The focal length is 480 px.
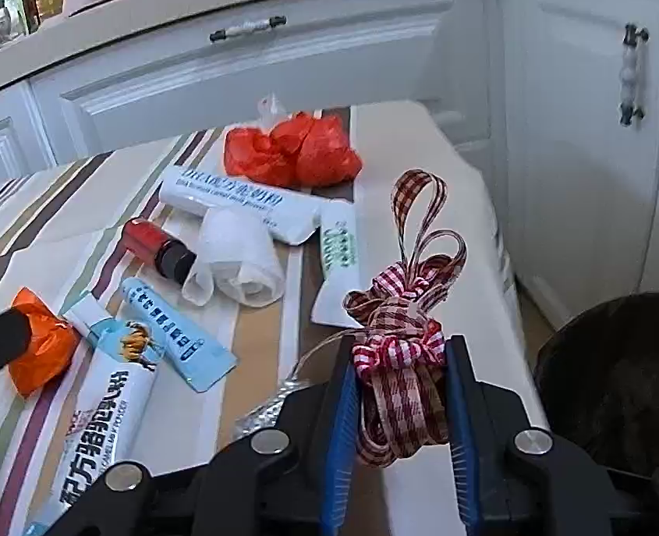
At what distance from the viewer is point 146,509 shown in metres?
0.069

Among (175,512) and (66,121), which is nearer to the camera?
(175,512)

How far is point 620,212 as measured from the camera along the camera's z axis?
541mm

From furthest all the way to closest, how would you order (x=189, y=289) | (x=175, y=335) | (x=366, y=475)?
(x=189, y=289), (x=175, y=335), (x=366, y=475)

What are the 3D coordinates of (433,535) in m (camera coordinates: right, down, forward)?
(0.028, 0.082, 0.127)

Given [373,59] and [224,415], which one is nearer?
[224,415]

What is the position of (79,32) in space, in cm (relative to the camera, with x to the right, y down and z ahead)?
(-40.3, -34.7, 60.7)

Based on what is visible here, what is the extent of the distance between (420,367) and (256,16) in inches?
27.01

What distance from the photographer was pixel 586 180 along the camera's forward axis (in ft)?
1.973

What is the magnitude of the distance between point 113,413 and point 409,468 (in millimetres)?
111

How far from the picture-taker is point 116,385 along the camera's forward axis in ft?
0.573

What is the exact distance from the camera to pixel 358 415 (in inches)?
4.44

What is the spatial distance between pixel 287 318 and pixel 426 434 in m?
0.124

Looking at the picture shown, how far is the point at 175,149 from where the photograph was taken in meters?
0.474

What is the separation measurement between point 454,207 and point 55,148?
28.58 inches

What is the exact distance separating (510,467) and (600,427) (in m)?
0.429

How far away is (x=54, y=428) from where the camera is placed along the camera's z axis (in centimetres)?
19.0

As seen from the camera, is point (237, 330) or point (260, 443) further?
point (237, 330)

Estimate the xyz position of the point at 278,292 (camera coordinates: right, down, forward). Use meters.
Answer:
(-0.025, 0.012, 0.236)

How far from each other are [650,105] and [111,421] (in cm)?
55.5

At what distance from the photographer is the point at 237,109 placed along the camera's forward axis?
2.415ft

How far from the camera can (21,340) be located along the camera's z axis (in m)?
0.161

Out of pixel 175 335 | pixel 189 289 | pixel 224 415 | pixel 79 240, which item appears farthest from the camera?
pixel 79 240
